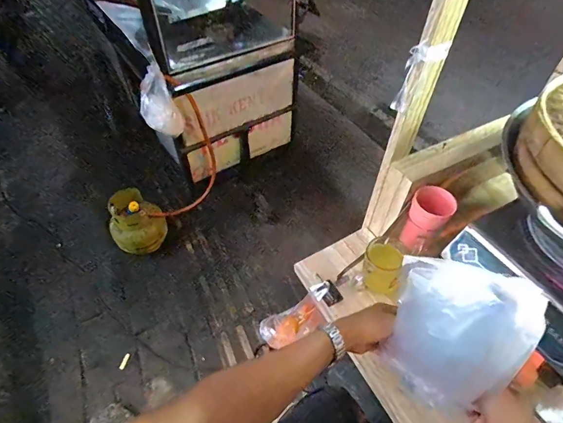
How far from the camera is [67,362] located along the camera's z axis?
4.680 ft

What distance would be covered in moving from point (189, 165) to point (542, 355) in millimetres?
1323

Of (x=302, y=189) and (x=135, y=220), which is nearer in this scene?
(x=135, y=220)

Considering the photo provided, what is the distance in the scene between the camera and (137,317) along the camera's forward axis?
1.601 meters

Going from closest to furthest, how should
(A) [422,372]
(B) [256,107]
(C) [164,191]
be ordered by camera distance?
(A) [422,372] → (B) [256,107] → (C) [164,191]

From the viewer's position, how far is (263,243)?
1750mm

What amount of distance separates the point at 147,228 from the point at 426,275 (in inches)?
54.75

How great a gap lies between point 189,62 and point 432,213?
36.24 inches

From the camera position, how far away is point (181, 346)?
1498 millimetres

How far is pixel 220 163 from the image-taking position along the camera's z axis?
1541 millimetres

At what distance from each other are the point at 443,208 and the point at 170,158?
121.9 centimetres

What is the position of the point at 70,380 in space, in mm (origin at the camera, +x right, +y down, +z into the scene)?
(-882, 707, 1450)

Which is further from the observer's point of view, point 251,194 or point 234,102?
point 251,194

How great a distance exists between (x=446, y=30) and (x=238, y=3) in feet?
3.219

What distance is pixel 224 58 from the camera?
1.211 metres

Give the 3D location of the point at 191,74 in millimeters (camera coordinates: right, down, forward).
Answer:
(-302, -460, 1168)

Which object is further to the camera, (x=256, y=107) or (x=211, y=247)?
(x=211, y=247)

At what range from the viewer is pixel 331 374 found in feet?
3.673

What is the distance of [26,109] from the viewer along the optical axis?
4.323ft

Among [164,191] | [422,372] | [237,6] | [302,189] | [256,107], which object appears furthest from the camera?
[302,189]

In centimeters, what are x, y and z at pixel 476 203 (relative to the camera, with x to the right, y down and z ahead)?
(48.3, -1.9, 86.9)

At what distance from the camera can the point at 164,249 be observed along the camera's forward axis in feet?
5.525

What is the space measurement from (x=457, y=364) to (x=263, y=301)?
4.021 feet
